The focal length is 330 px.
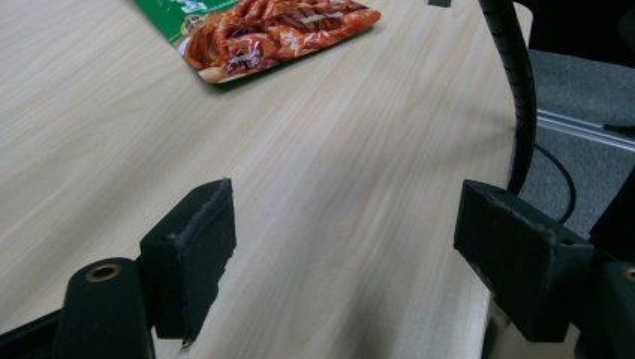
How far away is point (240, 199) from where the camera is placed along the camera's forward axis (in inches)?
6.98

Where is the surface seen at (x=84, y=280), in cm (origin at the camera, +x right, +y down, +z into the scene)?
(-4.5, 2.0, 6.2)

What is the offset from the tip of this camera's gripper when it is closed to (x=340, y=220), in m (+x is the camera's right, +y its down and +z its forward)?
(0.002, 0.014, 0.055)

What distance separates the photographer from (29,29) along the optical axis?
0.29 metres

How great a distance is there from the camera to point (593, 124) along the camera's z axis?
44.02 inches

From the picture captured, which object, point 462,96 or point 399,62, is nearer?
point 462,96

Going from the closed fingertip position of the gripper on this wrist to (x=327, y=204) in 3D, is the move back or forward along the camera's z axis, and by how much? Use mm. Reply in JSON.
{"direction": "forward", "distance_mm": 61}

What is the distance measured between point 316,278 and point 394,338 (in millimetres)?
41

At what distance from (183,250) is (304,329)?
0.289 ft

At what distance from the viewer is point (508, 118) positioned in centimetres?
21.2

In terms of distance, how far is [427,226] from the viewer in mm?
165

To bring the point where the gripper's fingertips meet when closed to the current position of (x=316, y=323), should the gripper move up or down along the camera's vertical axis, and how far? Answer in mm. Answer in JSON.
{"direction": "down", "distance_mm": 54}

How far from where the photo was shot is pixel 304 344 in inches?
5.26

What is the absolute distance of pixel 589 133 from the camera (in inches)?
43.13

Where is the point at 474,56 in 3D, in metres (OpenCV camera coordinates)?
(0.124, -0.098, 0.256)

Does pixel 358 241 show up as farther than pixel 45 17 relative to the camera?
No

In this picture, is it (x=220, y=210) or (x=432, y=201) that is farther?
(x=432, y=201)

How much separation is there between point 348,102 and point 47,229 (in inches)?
7.43

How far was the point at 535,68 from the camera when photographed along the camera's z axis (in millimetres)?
1326

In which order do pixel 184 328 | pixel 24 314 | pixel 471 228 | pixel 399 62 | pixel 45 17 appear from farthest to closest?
1. pixel 45 17
2. pixel 399 62
3. pixel 24 314
4. pixel 471 228
5. pixel 184 328

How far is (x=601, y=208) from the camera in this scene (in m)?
0.92

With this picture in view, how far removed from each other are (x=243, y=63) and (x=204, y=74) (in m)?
0.03

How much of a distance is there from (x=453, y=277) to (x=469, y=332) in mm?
24

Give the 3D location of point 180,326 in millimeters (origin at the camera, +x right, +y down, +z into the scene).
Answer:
(-30, 32, 70)

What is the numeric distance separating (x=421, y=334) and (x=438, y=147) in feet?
0.36

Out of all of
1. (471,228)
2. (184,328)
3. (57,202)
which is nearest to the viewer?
(184,328)

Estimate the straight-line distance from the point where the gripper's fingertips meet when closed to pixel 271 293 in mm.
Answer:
63
